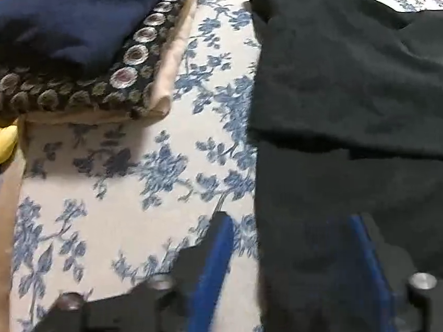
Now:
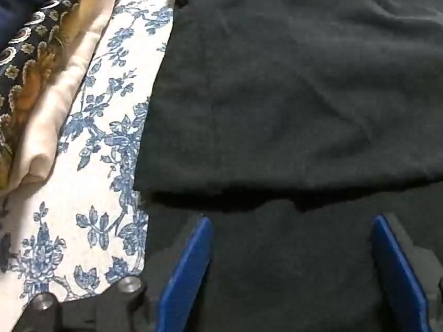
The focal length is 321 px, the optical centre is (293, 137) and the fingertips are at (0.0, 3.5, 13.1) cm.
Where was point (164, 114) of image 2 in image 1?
[269, 88]
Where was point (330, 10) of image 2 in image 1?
[372, 42]
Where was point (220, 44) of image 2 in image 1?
[303, 52]
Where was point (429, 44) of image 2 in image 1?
[434, 77]
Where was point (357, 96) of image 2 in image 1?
[386, 100]
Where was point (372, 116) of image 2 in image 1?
[393, 113]
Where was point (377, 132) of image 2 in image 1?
[395, 123]
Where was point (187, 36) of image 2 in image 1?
[280, 41]
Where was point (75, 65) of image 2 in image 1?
[181, 39]
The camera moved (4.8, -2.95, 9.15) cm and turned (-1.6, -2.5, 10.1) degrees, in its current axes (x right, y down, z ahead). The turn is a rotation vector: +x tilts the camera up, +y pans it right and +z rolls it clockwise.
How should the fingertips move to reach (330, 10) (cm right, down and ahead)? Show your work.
Match in image 1: (372, 42)
Lens distortion: small
Corrected for the turn = (372, 42) rotated by (1.6, 2.5, -10.1) degrees = (369, 17)
Disparity in x = 369 - 330 = 39 px
Pixels from centre = 369 - 293 = 76 px
Depth = (focal length · move right - pixels from centre · move ahead) / disparity = (321 · 4.8 - 76 · 9.15) / 39 = (1540.8 - 695.4) / 39 = 845.4 / 39 = 21.7 cm
Right of the camera ≈ 2.7 cm
Down from the camera ≈ -9.2 cm
Offset = (right, down, depth) - fingertips = (2.7, -9.2, 21.7) - (0.0, 3.5, 13.1) = (2.7, -12.7, 8.6) cm
Between the fingers? no
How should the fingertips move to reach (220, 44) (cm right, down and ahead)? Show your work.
Match in image 1: (303, 52)
Lens distortion: small
Corrected for the turn = (303, 52) rotated by (1.6, 2.5, -10.1) degrees = (301, 41)
Disparity in x = 301 - 220 = 81 px
Pixels from centre = 301 - 293 = 8 px
Depth = (focal length · move right - pixels from centre · move ahead) / disparity = (321 · 4.8 - 8 · 9.15) / 81 = (1540.8 - 73.2) / 81 = 1467.6 / 81 = 18.1 cm
Right of the camera ≈ -4.3 cm
Down from the camera ≈ -5.6 cm
Offset = (right, down, depth) - fingertips = (-4.3, -5.6, 18.1) - (0.0, 3.5, 13.1) = (-4.3, -9.1, 5.0) cm
Between the fingers? no
